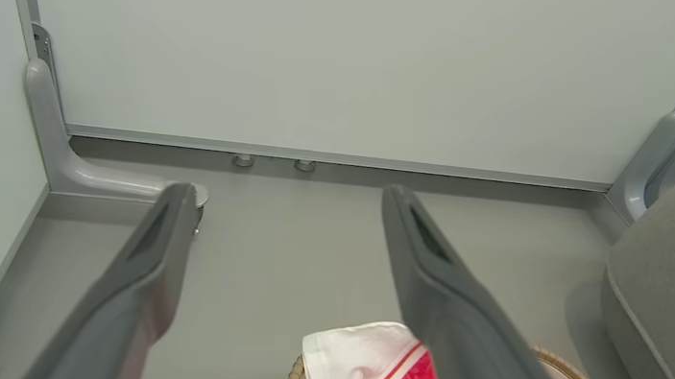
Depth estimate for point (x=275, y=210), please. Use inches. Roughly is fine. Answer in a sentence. The camera sees point (x=275, y=210) at a depth of 30 in.
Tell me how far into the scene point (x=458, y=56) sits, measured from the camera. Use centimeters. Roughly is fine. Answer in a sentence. The z-distance from the camera to point (x=458, y=56) is 69 cm.
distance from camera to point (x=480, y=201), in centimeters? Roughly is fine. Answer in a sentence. The depth of point (x=480, y=201) is 91 cm.
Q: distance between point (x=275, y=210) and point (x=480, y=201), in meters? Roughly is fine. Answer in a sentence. The distance from point (x=275, y=210) to point (x=480, y=201) is 0.39 m.
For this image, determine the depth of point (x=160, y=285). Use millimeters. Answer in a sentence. From where the picture was taken, point (x=160, y=285) is about 78 mm away.
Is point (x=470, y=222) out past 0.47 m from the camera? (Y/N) Y.
